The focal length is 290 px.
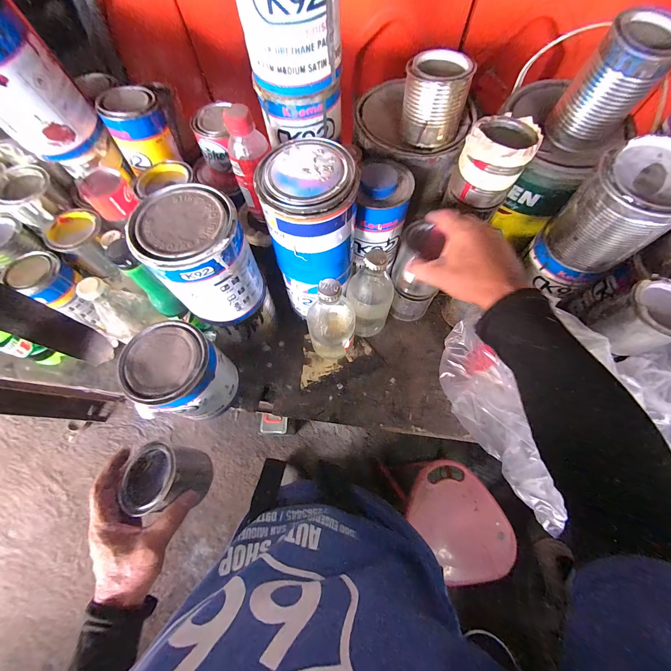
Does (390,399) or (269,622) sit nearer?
(269,622)

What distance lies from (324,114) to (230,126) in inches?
4.66

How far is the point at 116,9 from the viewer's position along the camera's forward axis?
0.616m

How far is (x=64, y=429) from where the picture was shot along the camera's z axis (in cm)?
131.3

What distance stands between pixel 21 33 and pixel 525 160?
21.00 inches

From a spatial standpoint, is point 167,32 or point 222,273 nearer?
point 222,273

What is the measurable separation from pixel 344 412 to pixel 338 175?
0.316 m

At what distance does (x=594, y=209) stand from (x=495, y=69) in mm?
595

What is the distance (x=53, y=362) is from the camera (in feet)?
1.556

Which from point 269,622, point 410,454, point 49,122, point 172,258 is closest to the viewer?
point 269,622

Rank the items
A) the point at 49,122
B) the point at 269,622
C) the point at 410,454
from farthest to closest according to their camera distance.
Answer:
the point at 410,454
the point at 49,122
the point at 269,622

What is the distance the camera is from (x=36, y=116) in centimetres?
33.4

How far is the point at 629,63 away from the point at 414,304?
12.60 inches

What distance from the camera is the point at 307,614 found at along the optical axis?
0.204 metres

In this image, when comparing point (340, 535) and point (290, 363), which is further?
point (290, 363)

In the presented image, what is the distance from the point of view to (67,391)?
1.109 meters

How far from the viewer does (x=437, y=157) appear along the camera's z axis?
1.200 feet

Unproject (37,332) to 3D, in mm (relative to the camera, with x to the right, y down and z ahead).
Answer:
(-122, -1, 119)

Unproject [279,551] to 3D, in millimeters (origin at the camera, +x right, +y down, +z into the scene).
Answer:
(-52, 201, 270)

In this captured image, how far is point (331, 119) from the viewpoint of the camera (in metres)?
0.373

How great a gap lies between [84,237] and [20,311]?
409 millimetres

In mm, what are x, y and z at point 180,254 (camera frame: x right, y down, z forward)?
(-141, -74, 266)

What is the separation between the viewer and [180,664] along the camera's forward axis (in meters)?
0.182
